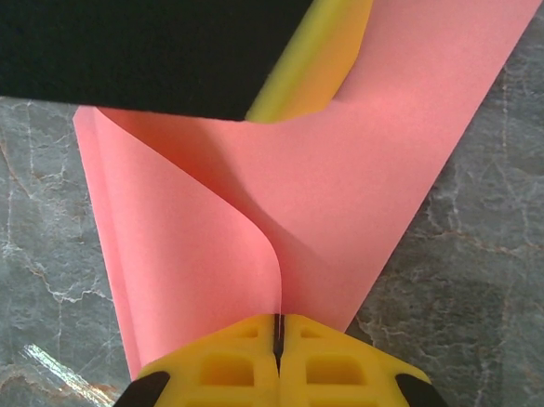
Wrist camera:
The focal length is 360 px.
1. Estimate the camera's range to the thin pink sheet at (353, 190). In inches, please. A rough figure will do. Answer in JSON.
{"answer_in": 3}
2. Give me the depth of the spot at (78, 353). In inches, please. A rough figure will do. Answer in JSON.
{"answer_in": 5}
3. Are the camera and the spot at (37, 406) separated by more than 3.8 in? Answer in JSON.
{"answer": true}
